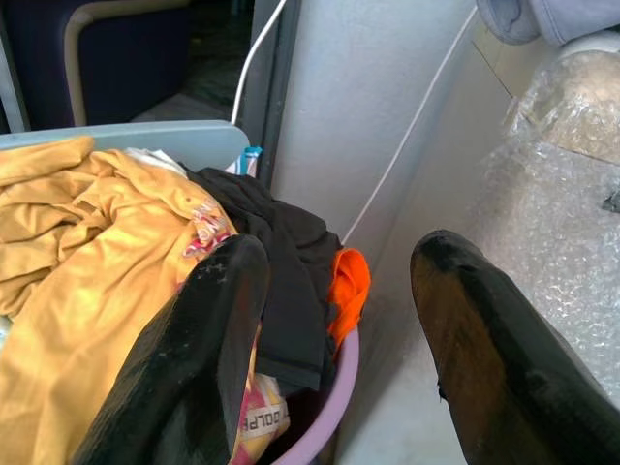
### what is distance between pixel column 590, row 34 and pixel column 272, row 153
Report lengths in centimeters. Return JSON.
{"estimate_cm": 68.3}

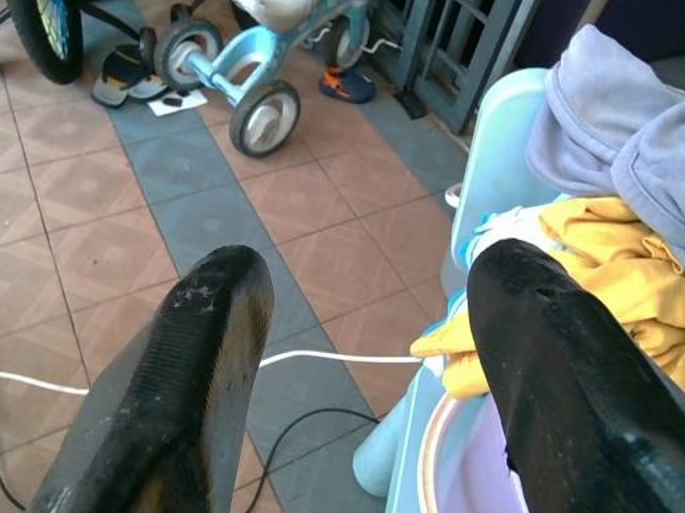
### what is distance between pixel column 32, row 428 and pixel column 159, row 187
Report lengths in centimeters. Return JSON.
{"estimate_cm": 49.6}

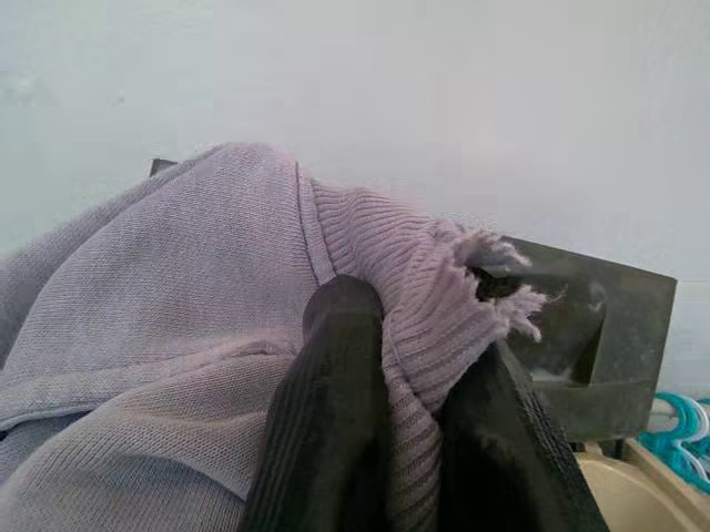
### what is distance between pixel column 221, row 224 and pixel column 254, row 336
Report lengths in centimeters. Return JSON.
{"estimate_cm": 2.9}

